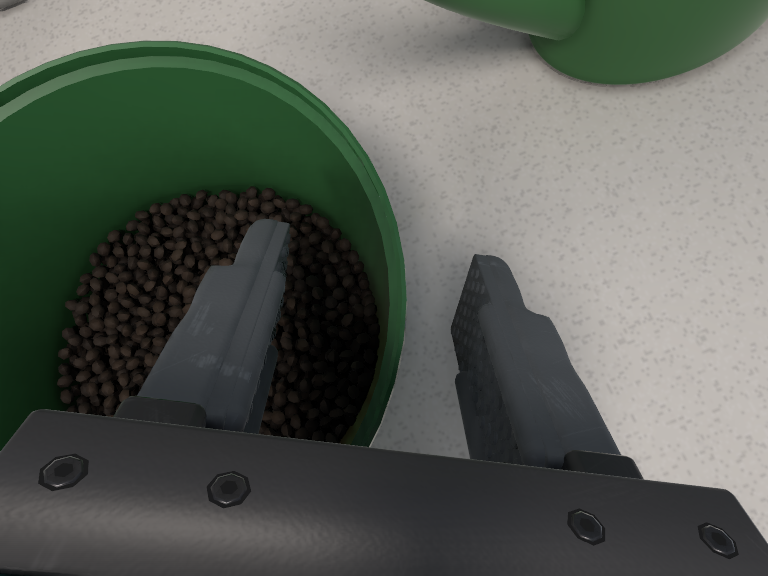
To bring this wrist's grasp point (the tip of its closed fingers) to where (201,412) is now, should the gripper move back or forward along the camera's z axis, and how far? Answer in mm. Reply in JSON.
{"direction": "back", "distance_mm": 75}

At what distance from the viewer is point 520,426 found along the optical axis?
93mm

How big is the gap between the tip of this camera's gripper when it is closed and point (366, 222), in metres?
0.017

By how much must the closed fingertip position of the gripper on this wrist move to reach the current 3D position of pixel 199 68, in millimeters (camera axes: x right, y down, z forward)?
(-51, -61, -4)

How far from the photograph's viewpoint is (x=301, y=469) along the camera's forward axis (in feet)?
0.204

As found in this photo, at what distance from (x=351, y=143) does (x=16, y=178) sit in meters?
0.115

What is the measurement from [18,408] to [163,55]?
12.7cm

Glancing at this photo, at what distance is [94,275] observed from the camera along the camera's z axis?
203 millimetres

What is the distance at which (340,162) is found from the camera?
146mm

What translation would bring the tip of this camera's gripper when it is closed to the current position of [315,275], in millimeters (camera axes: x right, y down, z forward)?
(-26, -2, 59)

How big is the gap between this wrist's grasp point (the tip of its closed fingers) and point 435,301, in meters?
0.075

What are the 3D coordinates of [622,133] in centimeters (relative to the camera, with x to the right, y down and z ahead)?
(10.9, -7.0, 23.3)

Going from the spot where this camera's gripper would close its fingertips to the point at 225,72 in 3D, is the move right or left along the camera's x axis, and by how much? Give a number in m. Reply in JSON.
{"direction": "left", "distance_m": 0.043}

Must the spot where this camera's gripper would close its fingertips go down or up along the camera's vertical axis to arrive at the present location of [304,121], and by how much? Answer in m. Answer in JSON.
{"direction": "up", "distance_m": 0.045}

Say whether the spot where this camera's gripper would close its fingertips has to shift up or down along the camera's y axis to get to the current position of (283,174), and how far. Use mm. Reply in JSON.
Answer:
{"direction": "up", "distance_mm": 40}

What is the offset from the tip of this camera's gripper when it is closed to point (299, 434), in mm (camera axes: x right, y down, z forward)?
(-28, 55, 30)

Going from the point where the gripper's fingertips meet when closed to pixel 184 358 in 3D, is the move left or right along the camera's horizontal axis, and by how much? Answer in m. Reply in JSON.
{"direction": "left", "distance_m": 0.032}

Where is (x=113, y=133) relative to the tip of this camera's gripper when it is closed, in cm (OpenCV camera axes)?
(-8.9, -5.0, 2.0)

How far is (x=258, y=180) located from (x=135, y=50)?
0.067 metres

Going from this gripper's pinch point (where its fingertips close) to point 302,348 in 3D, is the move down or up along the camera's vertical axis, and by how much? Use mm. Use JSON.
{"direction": "down", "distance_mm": 25}
